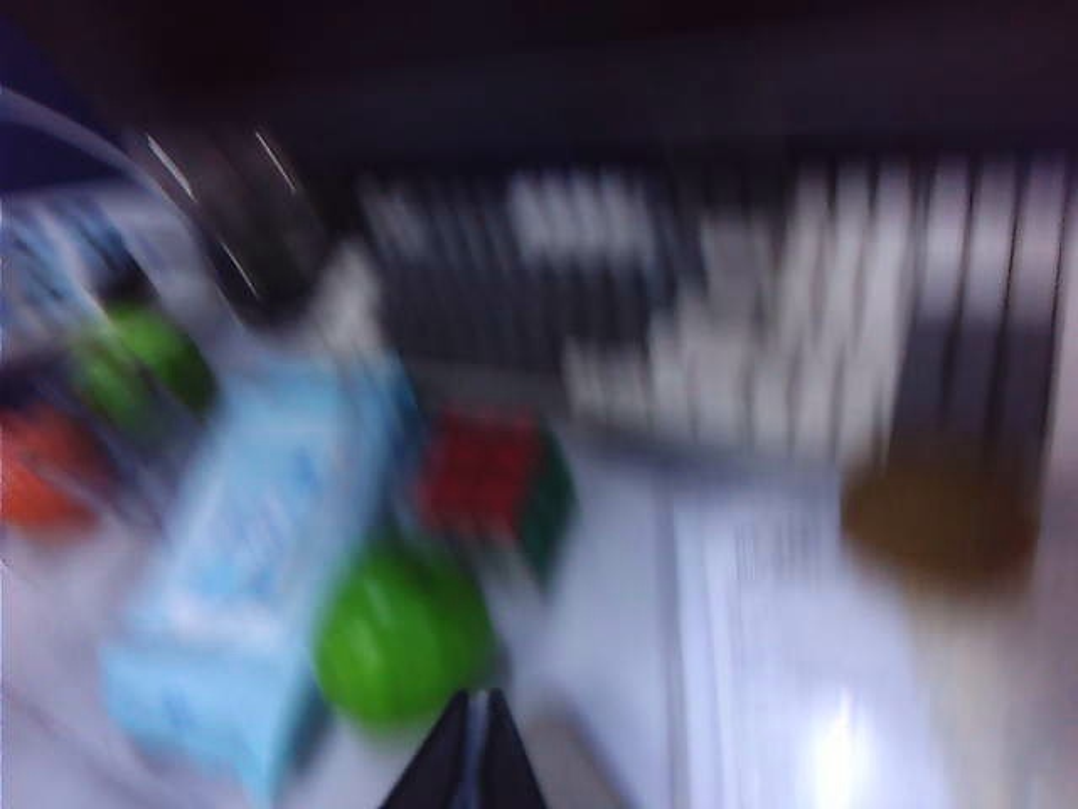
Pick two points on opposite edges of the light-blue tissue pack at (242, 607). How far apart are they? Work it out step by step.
Physical span ≈ 22.9 cm
Edges: (178, 749), (352, 368)
Apparent span = √((352 - 178)² + (749 - 368)²) = 419 px
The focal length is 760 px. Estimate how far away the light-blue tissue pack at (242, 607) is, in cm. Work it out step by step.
Depth = focal length × physical span / apparent span = 760 × 22.9 / 419 = 41.5 cm
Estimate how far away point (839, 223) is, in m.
0.401
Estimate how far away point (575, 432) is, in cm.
41.9
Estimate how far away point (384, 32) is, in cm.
29.8
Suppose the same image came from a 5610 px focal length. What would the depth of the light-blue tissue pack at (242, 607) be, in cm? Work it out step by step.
Depth = focal length × physical span / apparent span = 5610 × 22.9 / 419 = 306.6 cm
